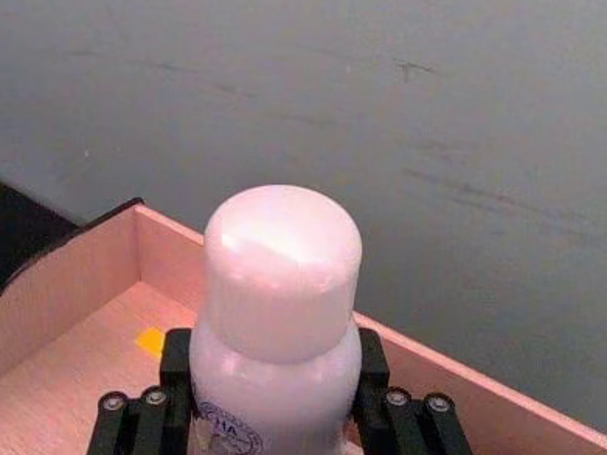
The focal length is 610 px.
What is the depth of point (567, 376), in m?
0.33
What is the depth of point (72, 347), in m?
0.32
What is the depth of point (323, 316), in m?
0.12
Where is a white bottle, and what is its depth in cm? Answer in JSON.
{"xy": [275, 345], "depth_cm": 12.7}
